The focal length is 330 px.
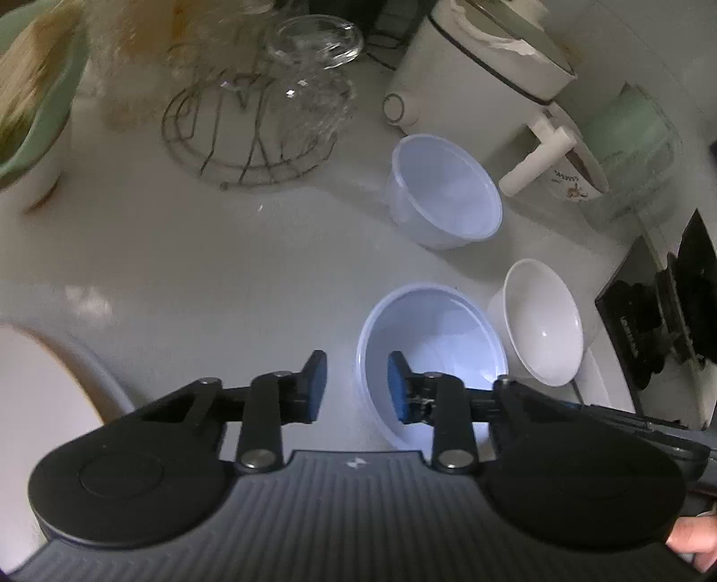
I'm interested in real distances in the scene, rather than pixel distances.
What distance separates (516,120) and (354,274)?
235mm

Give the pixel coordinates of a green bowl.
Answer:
[62, 99]

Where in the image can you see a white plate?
[40,403]

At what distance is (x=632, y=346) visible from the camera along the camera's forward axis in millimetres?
380

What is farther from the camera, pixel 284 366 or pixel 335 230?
pixel 335 230

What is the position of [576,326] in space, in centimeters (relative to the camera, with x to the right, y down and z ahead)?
(21.4, 4.6, 27.8)

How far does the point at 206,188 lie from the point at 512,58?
11.27 inches

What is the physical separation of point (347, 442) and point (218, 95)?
1.091 ft

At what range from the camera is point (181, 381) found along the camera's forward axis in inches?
7.28

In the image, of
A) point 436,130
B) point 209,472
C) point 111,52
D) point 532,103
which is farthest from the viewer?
point 436,130

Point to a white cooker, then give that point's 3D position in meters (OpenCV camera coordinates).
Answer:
(479, 72), at (0.113, -0.192, 0.254)

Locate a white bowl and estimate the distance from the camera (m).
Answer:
[544, 326], 0.306 m

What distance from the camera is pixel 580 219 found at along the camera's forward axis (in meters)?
0.47

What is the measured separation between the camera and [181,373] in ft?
0.61

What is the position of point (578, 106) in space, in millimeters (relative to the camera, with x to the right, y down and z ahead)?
(616, -483, 696)

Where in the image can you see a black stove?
(663,323)

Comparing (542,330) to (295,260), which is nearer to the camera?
(295,260)

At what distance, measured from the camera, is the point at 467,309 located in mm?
236

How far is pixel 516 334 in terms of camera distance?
11.94 inches

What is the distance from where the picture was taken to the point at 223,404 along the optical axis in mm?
88

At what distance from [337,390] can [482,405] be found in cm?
14.5

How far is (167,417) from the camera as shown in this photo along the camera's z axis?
7.6 centimetres
